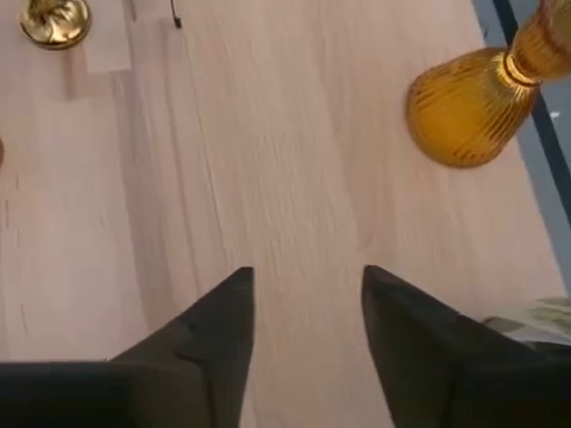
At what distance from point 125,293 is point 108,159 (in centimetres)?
12.4

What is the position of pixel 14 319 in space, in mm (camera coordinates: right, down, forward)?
(-229, 89, 316)

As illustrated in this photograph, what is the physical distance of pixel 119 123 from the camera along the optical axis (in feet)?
1.19

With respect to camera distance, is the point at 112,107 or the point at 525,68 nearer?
the point at 525,68

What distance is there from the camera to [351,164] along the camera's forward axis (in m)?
0.23

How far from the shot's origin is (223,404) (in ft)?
0.22

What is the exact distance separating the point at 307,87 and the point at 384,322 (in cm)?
18.0

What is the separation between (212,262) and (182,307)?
0.05 meters

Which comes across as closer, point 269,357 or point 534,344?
point 534,344

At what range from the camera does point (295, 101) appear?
23.4 cm

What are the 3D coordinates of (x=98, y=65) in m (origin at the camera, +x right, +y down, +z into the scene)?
(-0.183, -0.144, 0.369)

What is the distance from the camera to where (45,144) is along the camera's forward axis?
34.8cm

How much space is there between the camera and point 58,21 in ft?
1.18

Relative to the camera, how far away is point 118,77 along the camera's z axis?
1.215 ft

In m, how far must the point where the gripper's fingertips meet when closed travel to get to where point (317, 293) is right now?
0.11

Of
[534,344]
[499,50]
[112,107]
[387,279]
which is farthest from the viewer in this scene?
[112,107]

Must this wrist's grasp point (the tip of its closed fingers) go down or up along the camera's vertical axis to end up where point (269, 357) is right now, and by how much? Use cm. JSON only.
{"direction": "down", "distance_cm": 5.6}

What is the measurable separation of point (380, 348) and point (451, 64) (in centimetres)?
19.2

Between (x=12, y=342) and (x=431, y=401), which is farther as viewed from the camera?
(x=12, y=342)

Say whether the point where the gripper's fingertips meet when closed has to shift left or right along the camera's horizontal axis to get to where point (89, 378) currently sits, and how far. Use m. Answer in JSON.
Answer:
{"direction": "left", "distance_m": 0.025}

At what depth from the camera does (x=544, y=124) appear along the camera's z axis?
4.731 ft

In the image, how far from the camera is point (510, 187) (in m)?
0.24

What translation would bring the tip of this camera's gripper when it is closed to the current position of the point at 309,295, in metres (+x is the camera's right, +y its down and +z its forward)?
(0.006, 0.026, 0.103)

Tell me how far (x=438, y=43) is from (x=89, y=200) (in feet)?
1.01

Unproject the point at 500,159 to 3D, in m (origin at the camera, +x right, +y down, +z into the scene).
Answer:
(0.136, -0.034, 0.246)

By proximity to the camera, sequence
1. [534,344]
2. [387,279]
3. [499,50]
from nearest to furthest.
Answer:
[387,279]
[534,344]
[499,50]

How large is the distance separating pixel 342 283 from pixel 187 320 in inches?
6.14
